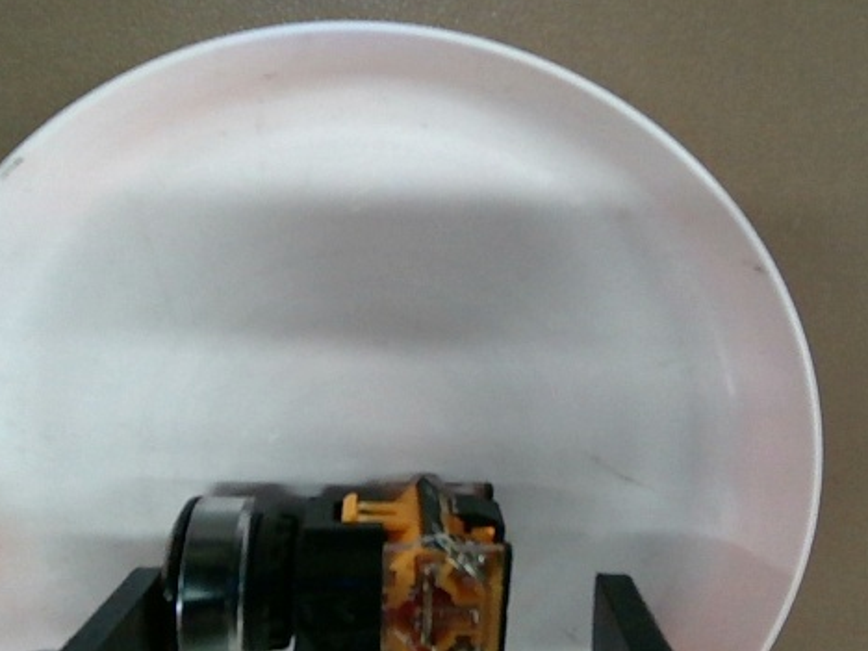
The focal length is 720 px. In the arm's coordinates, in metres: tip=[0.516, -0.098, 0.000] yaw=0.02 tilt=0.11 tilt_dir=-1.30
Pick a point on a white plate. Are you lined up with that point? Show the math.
White plate: at (310, 253)
Spot straight below the gripper: (389, 590)
Gap right in the picture: about -0.014 m
Gap up in the picture: about 0.077 m
Picture right, in the arm's axes = (cos(yaw), sin(yaw)) = (cos(0.02), sin(0.02)) = (1.000, 0.020)
Picture up, in the arm's axes = (-sin(yaw), cos(yaw)) = (-0.020, 1.000)
Move = gap right * picture right + gap up * picture up = -0.014 * (1.000, 0.020) + 0.077 * (-0.020, 1.000) = (-0.016, 0.077) m
Target = tip + move = (0.516, -0.098) + (-0.016, 0.077) = (0.500, -0.021) m
Length of the move = sqrt((-0.016)^2 + 0.077^2) = 0.079 m
Lined up (within 0.02 m)? 0.079 >= 0.02, so no
